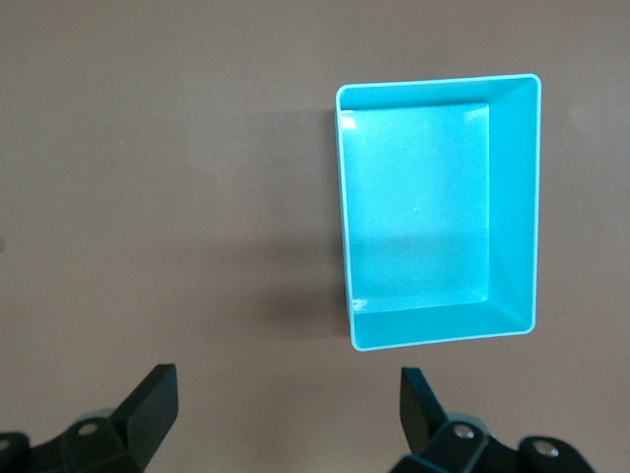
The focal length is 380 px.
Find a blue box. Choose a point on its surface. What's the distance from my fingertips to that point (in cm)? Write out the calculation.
Where the fingertips would meet: at (292, 376), depth ≈ 16.4 cm
Blue box: at (440, 155), depth ≈ 54.9 cm
Forward = object depth - fingertip depth = 54.9 - 16.4 = 38.5 cm
Right of the fingertips ≈ 18.9 cm
Down from the fingertips ≈ -17.9 cm
Distance = √(forward² + right² + down²) = √(38.5² + 18.9² + (-17.9)²) = 46.5 cm
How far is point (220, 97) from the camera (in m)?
0.519
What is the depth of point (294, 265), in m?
0.559
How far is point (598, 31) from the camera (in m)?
0.540
